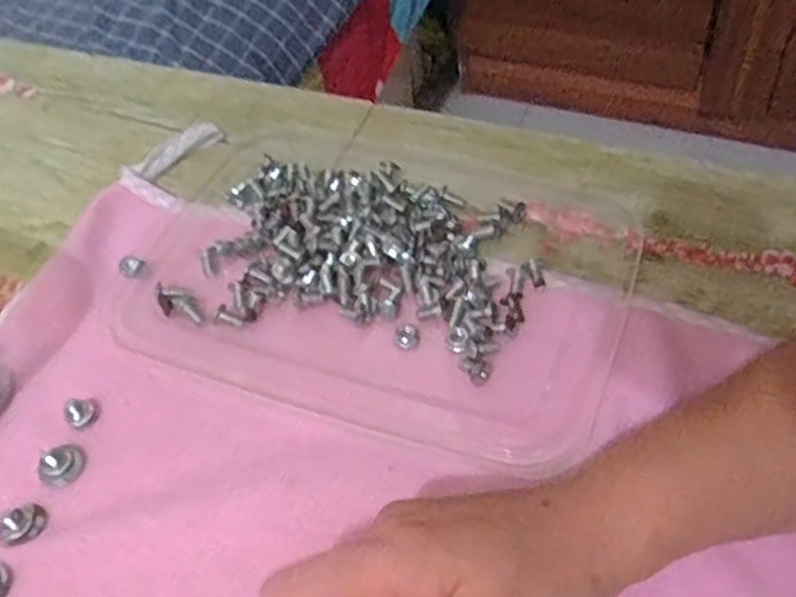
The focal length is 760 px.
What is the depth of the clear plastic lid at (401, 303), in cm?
36.6
